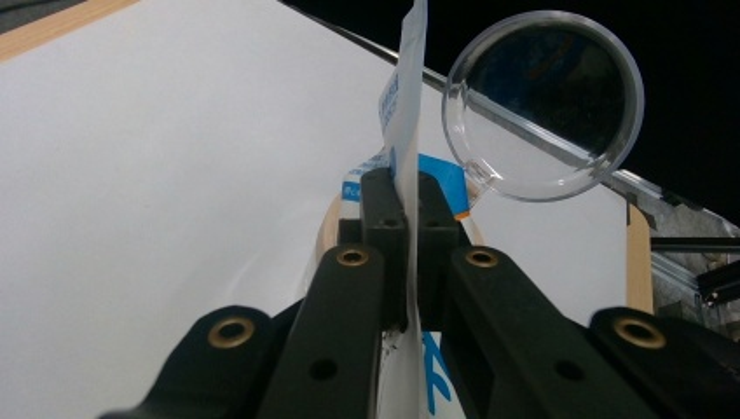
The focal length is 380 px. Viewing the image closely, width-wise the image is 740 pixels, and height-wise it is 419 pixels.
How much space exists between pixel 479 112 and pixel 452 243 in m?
0.110

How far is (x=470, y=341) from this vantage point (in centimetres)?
7.0

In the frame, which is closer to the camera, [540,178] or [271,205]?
[540,178]

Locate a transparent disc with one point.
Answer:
[547,105]

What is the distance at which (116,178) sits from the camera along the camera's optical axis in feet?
0.807

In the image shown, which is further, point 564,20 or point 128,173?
point 128,173

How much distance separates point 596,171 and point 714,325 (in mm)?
1529

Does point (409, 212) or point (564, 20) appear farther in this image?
point (564, 20)

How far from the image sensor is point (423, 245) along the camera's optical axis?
0.284 ft

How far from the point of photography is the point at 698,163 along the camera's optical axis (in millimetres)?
994

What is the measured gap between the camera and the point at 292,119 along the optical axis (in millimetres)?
318

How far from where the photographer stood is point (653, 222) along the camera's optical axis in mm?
1439

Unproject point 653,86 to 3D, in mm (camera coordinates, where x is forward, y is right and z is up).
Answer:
(799, 609, 261)

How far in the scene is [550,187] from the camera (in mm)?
168

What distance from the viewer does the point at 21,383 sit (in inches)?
7.02

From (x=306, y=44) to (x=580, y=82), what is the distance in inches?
11.41

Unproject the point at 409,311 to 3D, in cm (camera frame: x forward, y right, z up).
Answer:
(9.2, 1.0, -2.5)

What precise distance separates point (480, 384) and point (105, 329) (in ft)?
0.691
